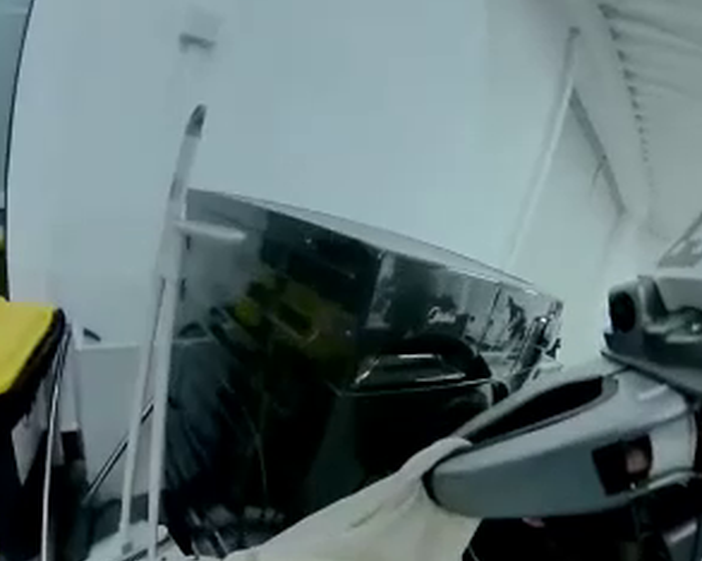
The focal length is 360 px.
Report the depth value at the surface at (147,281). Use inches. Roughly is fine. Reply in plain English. From the viewpoint of this photo, the surface at (147,281) is 33 in away.
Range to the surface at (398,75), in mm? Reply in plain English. The z-distance from the camera to the surface at (398,75) is 1238 mm.
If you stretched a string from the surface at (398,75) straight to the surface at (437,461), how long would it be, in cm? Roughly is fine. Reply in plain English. Straight-line distance, the surface at (398,75) to the surface at (437,461): 134 cm.
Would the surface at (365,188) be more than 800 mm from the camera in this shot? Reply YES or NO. YES
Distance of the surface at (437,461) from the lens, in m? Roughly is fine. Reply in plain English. The distance between the lens and the surface at (437,461) is 0.14 m.
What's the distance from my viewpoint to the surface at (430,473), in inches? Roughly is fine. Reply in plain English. Seen from the camera, the surface at (430,473) lies at a depth of 6 in.
